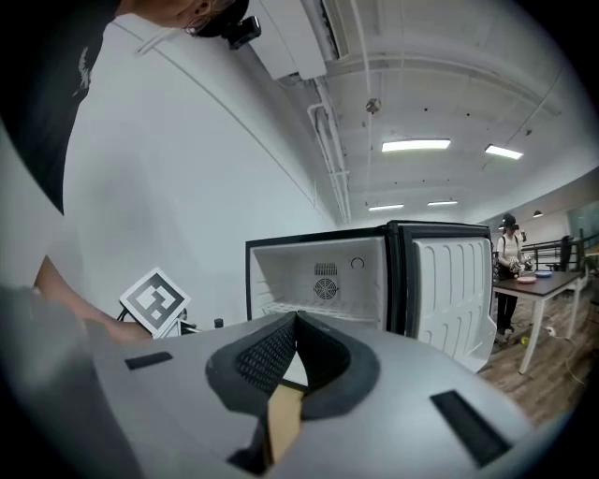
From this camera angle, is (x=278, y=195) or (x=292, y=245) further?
(x=278, y=195)

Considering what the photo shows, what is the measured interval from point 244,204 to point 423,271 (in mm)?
854

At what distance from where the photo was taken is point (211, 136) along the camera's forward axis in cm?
56.0

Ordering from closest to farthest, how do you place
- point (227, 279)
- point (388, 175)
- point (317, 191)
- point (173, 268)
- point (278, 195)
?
1. point (173, 268)
2. point (227, 279)
3. point (278, 195)
4. point (317, 191)
5. point (388, 175)

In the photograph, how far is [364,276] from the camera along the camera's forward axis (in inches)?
17.30

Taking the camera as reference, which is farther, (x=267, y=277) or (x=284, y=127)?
(x=284, y=127)

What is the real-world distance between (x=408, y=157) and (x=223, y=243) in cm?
365.4

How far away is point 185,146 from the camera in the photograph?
44.0 cm

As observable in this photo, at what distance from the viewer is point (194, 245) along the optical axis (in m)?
0.495

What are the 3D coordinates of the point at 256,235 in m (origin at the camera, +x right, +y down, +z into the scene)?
(-0.276, -0.031, 0.885)

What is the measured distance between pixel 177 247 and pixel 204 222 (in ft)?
0.537

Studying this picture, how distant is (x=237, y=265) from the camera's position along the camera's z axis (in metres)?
0.706

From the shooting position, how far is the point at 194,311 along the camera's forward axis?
1.476 feet

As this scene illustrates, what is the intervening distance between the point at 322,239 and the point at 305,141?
7.888ft

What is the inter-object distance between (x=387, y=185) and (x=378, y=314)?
4.118m

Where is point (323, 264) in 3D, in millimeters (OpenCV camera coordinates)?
(86, 88, 507)

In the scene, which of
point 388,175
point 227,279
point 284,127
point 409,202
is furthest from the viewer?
point 409,202

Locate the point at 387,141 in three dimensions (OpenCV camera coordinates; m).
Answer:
(1.226, -1.388, 1.565)

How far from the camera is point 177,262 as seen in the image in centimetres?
42.1

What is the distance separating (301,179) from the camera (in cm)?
181.4

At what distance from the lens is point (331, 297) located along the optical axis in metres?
0.470

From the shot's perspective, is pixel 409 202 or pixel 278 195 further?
pixel 409 202

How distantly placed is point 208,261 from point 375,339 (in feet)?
2.155
